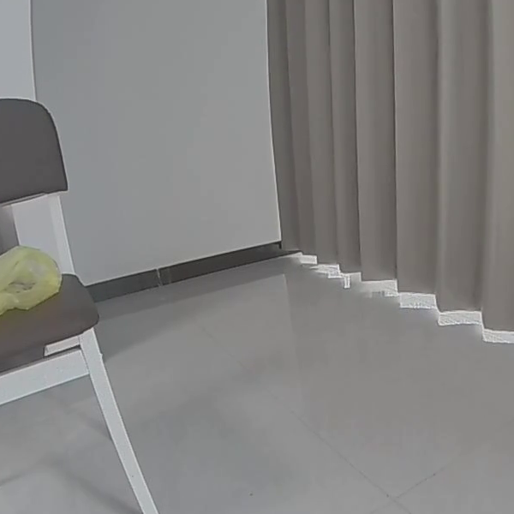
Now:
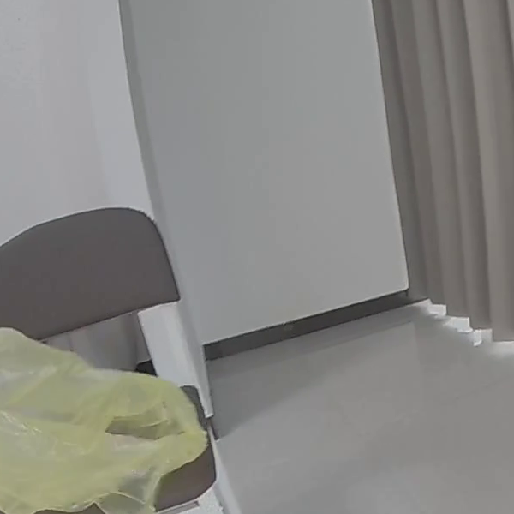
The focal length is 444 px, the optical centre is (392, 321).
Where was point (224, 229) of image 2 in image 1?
[102, 171]
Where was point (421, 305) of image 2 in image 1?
[293, 256]
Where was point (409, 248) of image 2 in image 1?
[284, 202]
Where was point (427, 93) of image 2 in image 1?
[310, 50]
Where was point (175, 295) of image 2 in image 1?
[62, 184]
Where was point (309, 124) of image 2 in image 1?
[195, 74]
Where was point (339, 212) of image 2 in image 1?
[218, 161]
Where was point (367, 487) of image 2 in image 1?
[240, 396]
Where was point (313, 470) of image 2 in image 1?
[187, 387]
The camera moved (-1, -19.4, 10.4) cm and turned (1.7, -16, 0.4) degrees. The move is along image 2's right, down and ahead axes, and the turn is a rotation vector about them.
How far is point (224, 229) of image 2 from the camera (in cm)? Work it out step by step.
Same point in image 1: (102, 171)
Lens distortion: too large to triangulate
Depth by eye ≈ 196.2 cm
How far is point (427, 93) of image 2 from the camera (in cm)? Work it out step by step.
Same point in image 1: (310, 50)
Lens distortion: too large to triangulate
Depth by eye ≈ 176.5 cm
